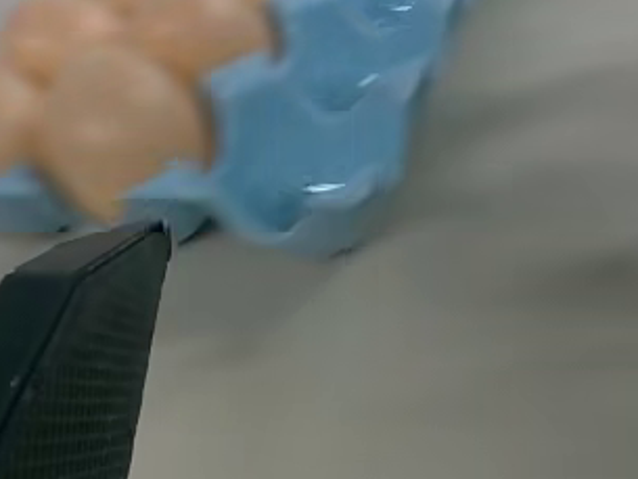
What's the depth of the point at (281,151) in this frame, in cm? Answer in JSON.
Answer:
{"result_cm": 21.8}
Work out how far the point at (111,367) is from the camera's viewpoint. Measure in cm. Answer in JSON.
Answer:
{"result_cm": 8.4}
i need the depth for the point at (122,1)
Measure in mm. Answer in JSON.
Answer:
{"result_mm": 270}
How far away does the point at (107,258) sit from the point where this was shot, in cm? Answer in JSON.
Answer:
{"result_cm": 8.5}
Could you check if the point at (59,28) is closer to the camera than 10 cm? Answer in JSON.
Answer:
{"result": false}
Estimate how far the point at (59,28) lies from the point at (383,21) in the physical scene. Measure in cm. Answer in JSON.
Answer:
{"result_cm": 10.2}
